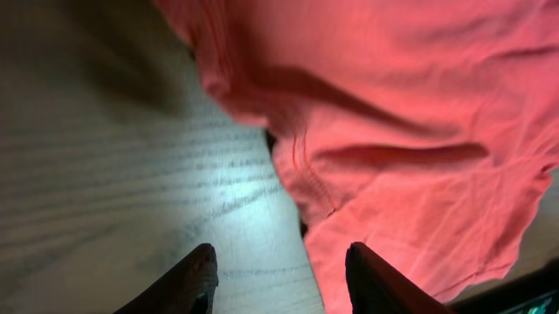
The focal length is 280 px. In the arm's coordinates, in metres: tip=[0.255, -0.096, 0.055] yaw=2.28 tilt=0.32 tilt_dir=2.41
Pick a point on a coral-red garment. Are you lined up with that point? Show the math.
Coral-red garment: at (398, 90)
Spot straight below the gripper: (243, 175)
Gap right in the image ≈ 0.086 m
Gap up in the image ≈ 0.042 m
Image right, in the arm's axes = (cos(yaw), sin(yaw)) = (cos(2.28), sin(2.28)) = (-0.651, 0.759)
Image up, in the arm's axes = (-sin(yaw), cos(yaw)) = (-0.759, -0.651)
Move = gap right × image right + gap up × image up = 0.086 × (-0.651, 0.759) + 0.042 × (-0.759, -0.651) = (-0.088, 0.038) m
New position = tip + move = (0.255, -0.096) + (-0.088, 0.038) = (0.167, -0.058) m
Distance to move = √((-0.088)² + 0.038²) = 0.096 m
Lined up (within 0.02 m)? 0.096 ≥ 0.02, so no
